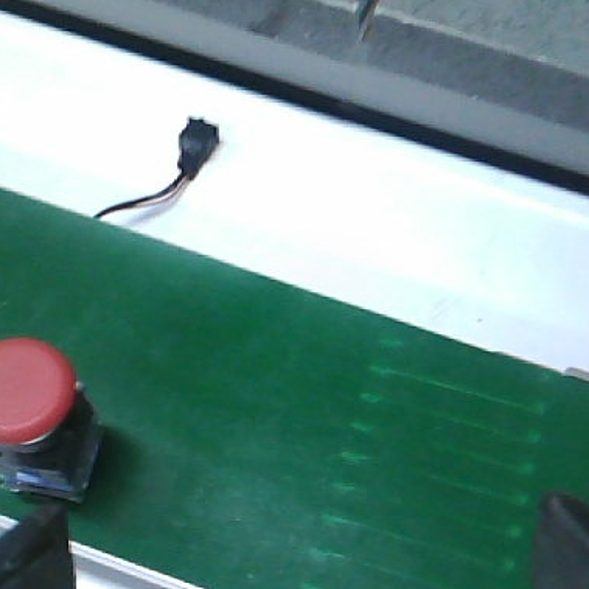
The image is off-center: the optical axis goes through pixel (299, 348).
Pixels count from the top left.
<question>In the camera frame (x right, y down, z forward), what are the coordinates of the red button if the origin is placed at the point where the gripper's fingertips meet? Use cm.</question>
<answer>(-9.9, -1.8, 14.4)</answer>
